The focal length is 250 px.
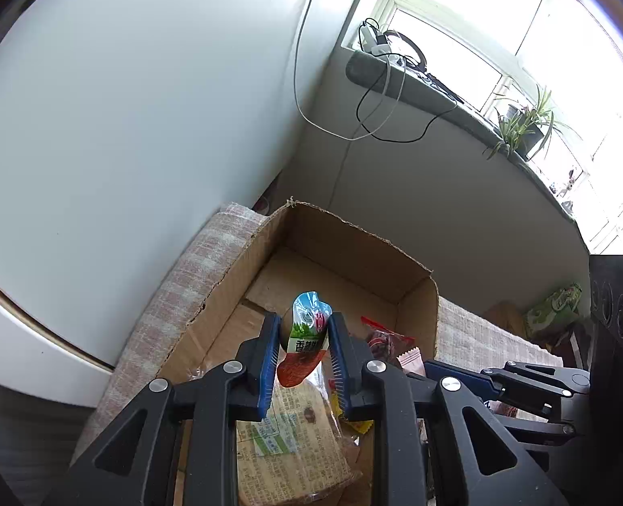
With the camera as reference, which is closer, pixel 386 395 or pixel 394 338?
pixel 386 395

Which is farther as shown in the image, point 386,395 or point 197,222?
point 197,222

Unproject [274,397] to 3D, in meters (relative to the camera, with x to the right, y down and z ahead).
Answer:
(-0.023, 0.092, 0.137)

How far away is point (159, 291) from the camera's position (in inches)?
7.91

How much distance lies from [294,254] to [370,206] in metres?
0.454

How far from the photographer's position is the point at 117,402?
12.7 centimetres

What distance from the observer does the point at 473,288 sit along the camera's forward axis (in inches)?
30.29

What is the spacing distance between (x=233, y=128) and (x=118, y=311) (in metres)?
0.205

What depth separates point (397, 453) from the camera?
4.2 cm

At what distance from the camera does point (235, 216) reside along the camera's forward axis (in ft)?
0.910

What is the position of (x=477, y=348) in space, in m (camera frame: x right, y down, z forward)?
(0.235, 0.134, 0.275)

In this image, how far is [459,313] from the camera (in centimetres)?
30.3

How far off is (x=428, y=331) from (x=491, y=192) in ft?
1.789

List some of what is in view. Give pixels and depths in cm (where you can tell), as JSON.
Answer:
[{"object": "white wall", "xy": [148, 130], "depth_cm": 11.3}, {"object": "plant", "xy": [523, 125]}, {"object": "open cardboard box", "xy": [350, 246], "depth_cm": 24.7}, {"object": "small jelly cup", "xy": [307, 325], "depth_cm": 10.2}]

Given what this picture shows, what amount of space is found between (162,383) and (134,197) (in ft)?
0.409

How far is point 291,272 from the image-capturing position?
251mm

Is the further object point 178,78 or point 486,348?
point 486,348

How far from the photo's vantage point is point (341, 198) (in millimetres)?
667
